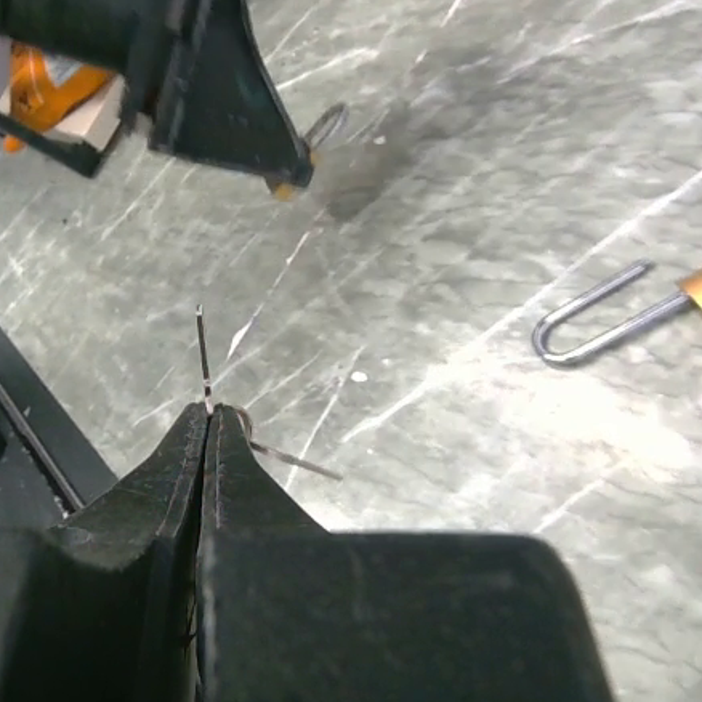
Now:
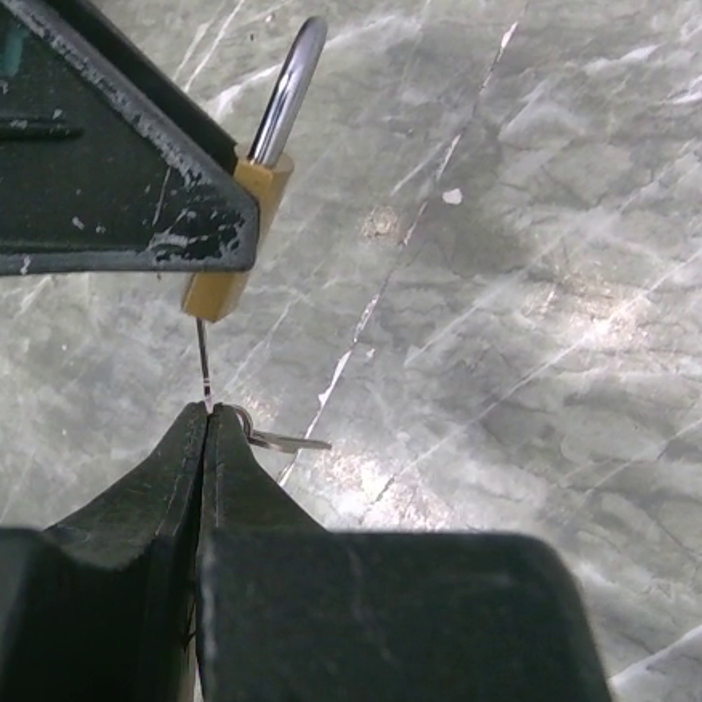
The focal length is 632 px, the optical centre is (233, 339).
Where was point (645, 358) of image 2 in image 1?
[465, 210]
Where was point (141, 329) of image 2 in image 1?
[182, 238]
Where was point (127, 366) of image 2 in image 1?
[169, 261]
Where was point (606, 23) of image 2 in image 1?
[470, 46]
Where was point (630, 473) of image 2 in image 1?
[450, 271]
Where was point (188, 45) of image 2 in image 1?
hidden
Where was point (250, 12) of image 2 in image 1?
[283, 51]
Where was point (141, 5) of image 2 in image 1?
hidden
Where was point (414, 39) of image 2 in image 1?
[372, 60]
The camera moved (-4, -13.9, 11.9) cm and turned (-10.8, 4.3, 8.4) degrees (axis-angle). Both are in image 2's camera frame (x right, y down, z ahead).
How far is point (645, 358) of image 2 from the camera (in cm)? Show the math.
In image 1: (465, 210)
Lens distortion: small
Corrected for the turn = (465, 210) rotated by (10.8, -4.3, -8.4) degrees = (394, 53)
Shift in y = 53 - 358 = -305 px
Pixels from centre = 53 - 339 = -286 px
Depth = (focal length × move down - pixels from centre × move ahead) / shift = (632 × (-13.9) - (-286) × 11.9) / (-305) = (-8784.8 - (-3403.4)) / (-305) = -5381.4 / (-305) = 17.6 cm
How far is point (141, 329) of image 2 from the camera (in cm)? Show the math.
In image 1: (182, 238)
Lens distortion: small
Corrected for the turn = (182, 238) rotated by (10.8, -4.3, -8.4) degrees = (106, 122)
Shift in y = 122 - 329 = -207 px
Pixels from centre = 122 - 339 = -217 px
Depth = (focal length × move down - pixels from centre × move ahead) / shift = (632 × (-13.9) - (-217) × 11.9) / (-207) = (-8784.8 - (-2582.3)) / (-207) = -6202.5 / (-207) = 30.0 cm
